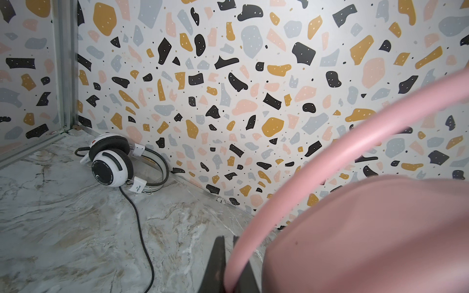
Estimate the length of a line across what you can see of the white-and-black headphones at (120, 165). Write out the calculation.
Actual span ~ 12.8 cm
Edges: (111, 186), (130, 145)
Span in pixels = sqrt((130 - 111)**2 + (186 - 145)**2) = 45 px
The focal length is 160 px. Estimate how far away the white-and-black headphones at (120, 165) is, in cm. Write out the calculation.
Depth = focal length * actual span / span in pixels = 160 * 12.8 / 45 = 45.5 cm
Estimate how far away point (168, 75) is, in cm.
45.6
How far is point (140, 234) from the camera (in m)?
0.418
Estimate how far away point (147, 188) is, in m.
0.476
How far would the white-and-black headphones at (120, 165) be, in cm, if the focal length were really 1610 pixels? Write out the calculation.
Depth = focal length * actual span / span in pixels = 1610 * 12.8 / 45 = 458.0 cm
